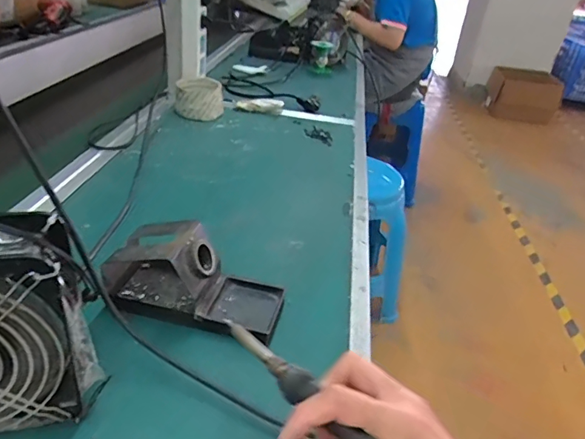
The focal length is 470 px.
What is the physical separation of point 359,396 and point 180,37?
32.41 inches

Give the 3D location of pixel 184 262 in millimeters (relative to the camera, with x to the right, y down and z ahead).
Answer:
(-96, 39, 421)

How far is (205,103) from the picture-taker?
889 millimetres

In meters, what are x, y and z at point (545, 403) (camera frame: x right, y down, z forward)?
(0.760, 0.553, 1.422)

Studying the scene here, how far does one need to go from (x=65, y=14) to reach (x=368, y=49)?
1.21 metres

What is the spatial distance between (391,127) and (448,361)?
1.28m

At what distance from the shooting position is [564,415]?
1404mm

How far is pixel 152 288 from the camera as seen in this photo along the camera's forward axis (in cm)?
47.1

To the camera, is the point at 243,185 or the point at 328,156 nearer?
the point at 243,185

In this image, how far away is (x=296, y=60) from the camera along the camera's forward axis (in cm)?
137.3

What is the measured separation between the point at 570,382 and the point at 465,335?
0.34 m

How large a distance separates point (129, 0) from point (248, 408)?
2090mm

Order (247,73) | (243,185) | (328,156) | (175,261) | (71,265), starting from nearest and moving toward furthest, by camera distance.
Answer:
1. (71,265)
2. (175,261)
3. (243,185)
4. (328,156)
5. (247,73)

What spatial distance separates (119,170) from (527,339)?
4.591 ft

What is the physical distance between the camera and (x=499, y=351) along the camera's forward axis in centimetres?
150.2

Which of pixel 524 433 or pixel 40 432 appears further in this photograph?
pixel 524 433

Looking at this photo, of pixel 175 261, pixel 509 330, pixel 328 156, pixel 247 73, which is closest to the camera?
pixel 175 261

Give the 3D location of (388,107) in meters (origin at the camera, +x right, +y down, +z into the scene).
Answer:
(0.454, -0.533, 2.240)

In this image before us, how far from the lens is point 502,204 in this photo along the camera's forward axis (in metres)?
2.72

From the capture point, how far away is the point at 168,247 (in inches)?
16.59

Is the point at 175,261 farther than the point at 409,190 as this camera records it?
No

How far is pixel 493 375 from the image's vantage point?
147.5 centimetres

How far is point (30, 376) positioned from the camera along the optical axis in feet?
1.01
